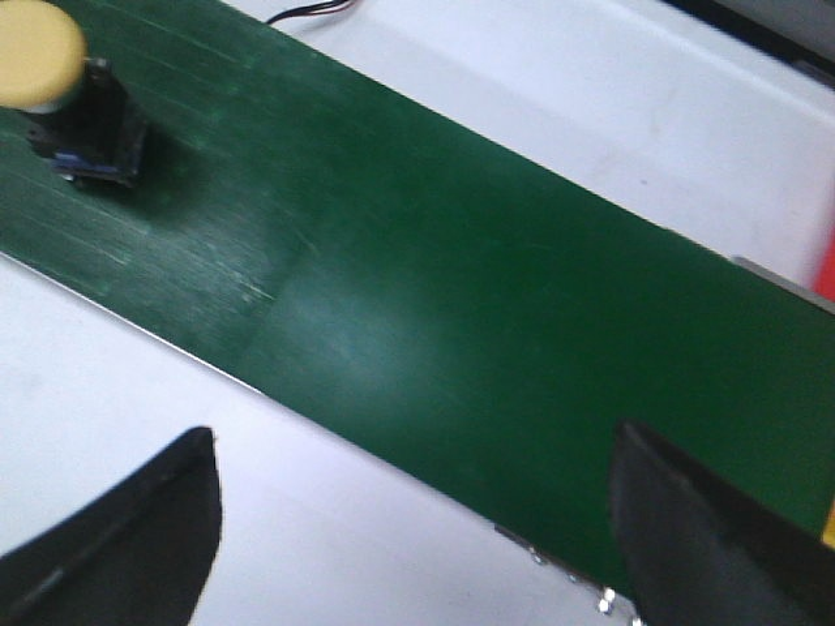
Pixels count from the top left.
**My fingers vs the yellow cap seen at <42, 42>: how far apart, left to right?**
Probably 4.8 inches to the left.

**how far forward must the claw go to be level with the yellow cap seen at <42, 42>**
It's 4.9 inches.

**How much should the hand move up or down, in its own frame, to line up with the yellow cap seen at <42, 42>?**
2.9 inches up.

